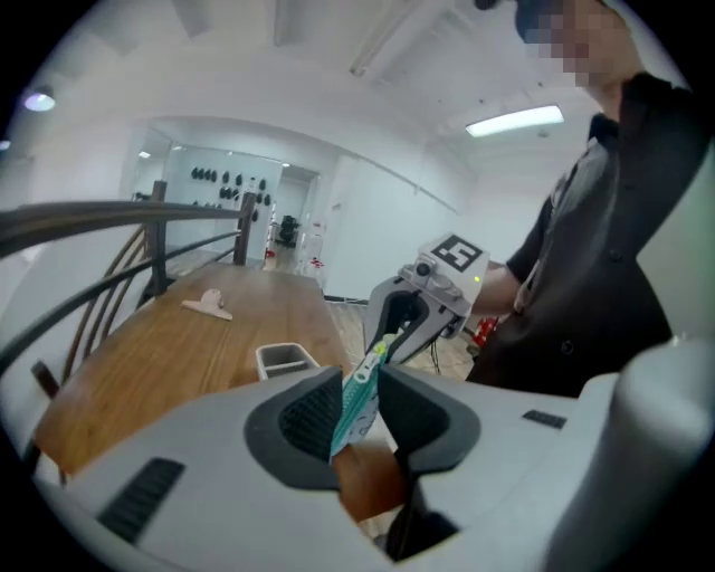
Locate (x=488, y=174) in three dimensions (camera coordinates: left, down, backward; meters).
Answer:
(-2.596, -2.148, -2.475)

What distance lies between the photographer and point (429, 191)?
2491 millimetres

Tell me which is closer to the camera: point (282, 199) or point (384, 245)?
point (384, 245)

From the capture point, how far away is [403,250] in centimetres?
272.0

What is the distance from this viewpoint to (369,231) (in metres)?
2.40

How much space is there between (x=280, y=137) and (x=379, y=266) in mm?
3403

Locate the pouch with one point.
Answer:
(363, 385)

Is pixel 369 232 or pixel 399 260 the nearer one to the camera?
pixel 369 232

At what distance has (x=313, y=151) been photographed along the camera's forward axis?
3.06 m

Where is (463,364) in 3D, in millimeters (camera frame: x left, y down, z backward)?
(-1431, 1120, -1929)

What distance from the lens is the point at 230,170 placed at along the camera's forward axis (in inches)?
106.64

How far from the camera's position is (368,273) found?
2608mm

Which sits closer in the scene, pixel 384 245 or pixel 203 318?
pixel 203 318

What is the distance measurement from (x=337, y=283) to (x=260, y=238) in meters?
2.41

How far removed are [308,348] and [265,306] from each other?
0.24 metres

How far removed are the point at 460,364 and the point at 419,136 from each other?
3.51 m

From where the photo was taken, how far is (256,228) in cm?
336.9

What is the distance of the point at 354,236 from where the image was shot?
2.35 m
